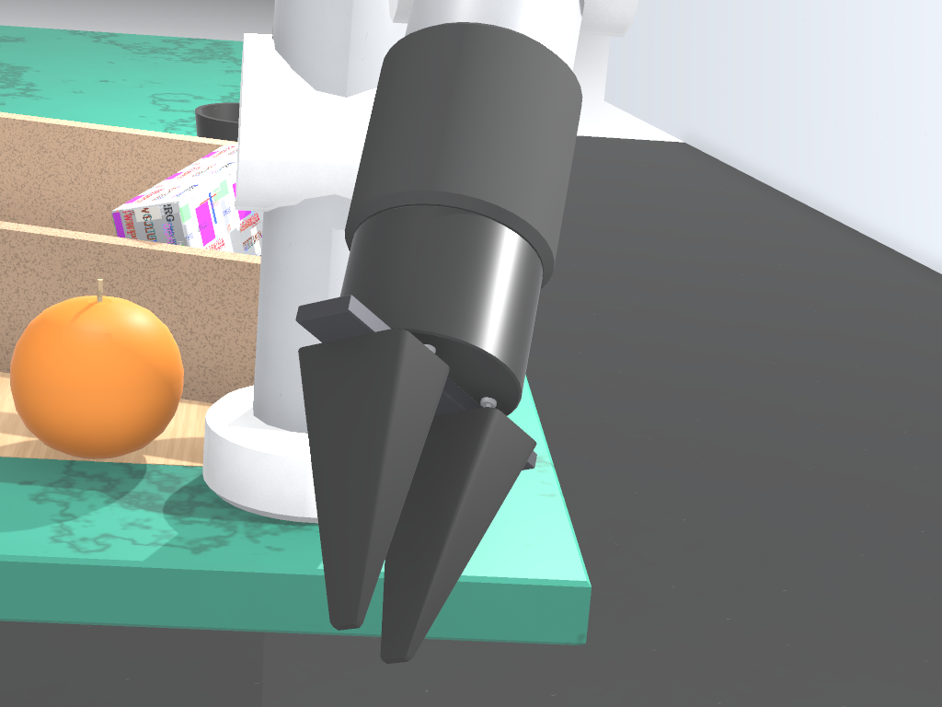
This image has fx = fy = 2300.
Which would the camera see as farther away: point <678, 690> or point <810, 106>?
=> point <810, 106>
Work out which of point <543, 156> and point <689, 144> is closer to the camera.
=> point <543, 156>
Quick one: depth of point <172, 364>? Round it.
=> 1.0 meters
What's the depth of point <634, 571> in this frame? Round it.
=> 3.0 meters
Camera distance of point <50, 150>? Round it.
=> 1.4 meters
